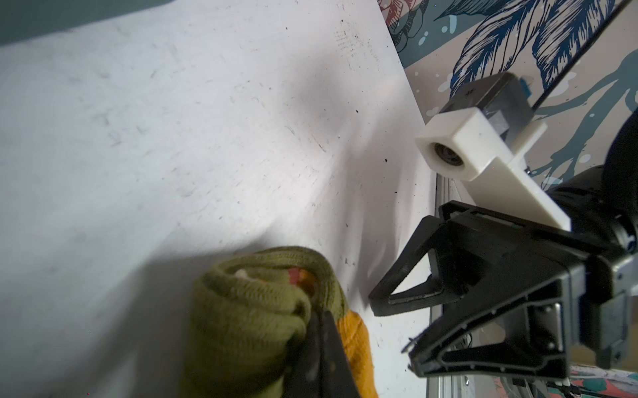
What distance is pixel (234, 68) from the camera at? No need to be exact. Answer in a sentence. By my estimate, pixel (234, 68) is 11 centimeters from the camera.
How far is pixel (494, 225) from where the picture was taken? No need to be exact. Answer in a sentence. Pixel (494, 225) has a depth from the camera of 14 centimeters.
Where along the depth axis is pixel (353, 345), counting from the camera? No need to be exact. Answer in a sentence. The depth of pixel (353, 345) is 10 centimeters.
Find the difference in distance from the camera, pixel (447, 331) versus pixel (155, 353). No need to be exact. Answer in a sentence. The difference in camera distance, pixel (447, 331) minus pixel (155, 353), is 4 centimeters.
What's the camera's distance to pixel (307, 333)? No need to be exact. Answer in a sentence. In camera coordinates, pixel (307, 333) has a depth of 8 centimeters.
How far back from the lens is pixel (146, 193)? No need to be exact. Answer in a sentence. Looking through the camera, pixel (146, 193) is about 8 centimeters away.
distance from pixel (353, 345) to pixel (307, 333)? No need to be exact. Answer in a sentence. Measured point to point, pixel (353, 345) and pixel (307, 333) are 3 centimeters apart.
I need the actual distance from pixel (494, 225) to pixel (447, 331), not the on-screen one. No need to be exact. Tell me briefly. Straight-line distance, pixel (494, 225) to pixel (447, 331): 7 centimeters.
